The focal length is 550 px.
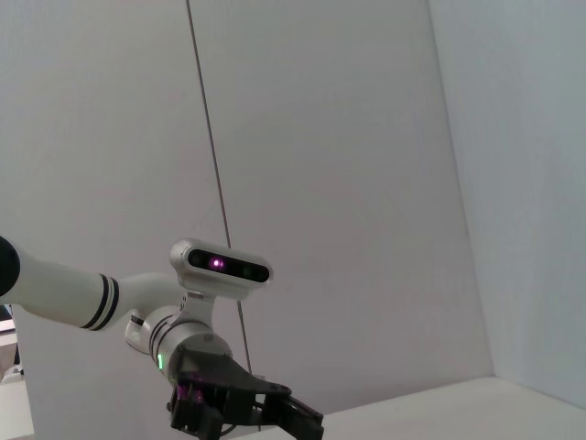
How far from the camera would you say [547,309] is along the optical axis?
2.527 ft

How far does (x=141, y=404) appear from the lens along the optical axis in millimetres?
905

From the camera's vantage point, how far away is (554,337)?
765mm

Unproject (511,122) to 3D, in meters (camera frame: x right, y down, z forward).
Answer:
(0.295, -0.138, 0.777)

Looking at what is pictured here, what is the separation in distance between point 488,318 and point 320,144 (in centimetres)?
39.6

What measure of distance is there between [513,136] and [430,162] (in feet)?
0.546

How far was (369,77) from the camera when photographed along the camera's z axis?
921 millimetres

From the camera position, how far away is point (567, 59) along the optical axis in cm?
66.4

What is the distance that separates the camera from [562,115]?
0.686m

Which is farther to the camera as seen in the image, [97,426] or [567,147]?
[97,426]

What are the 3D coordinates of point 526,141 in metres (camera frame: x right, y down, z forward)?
(0.307, -0.109, 0.756)

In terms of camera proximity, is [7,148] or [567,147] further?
[7,148]

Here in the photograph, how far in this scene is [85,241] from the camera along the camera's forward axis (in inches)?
35.48

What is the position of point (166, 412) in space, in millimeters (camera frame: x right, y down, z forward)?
(-216, 308, 906)

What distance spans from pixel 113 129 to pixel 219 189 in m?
0.195

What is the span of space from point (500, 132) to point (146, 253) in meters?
0.579

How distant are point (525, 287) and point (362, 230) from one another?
263 mm

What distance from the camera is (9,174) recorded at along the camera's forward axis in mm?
887

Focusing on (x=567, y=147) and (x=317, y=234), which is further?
(x=317, y=234)

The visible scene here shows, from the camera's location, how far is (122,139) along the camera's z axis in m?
0.907

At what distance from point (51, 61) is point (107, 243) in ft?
0.993
